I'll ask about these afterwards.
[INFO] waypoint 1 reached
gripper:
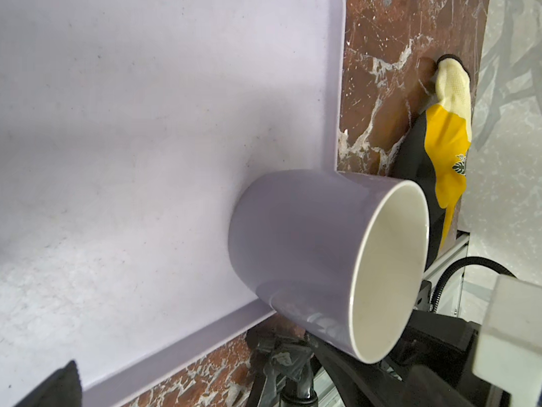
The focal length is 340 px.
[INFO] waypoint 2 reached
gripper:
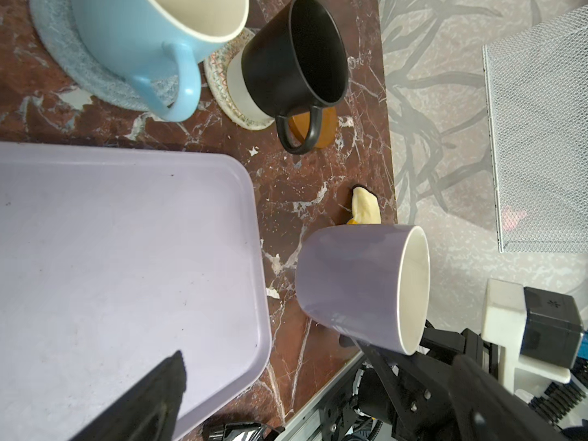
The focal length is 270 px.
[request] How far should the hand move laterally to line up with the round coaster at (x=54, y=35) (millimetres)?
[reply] 174 left
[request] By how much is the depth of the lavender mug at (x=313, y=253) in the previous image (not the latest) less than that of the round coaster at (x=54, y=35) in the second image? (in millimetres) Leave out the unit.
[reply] 26
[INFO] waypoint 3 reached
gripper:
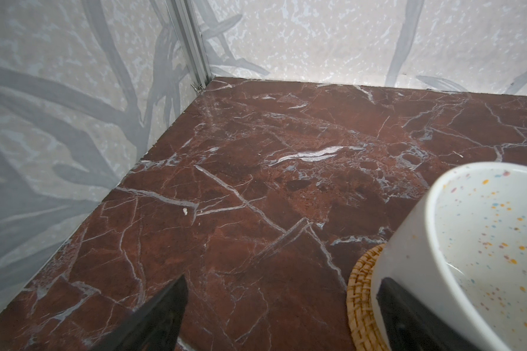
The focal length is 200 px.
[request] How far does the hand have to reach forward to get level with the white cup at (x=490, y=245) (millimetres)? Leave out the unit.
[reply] 28
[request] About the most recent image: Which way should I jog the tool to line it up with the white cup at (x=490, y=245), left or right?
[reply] right
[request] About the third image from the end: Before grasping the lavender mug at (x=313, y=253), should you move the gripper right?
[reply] yes
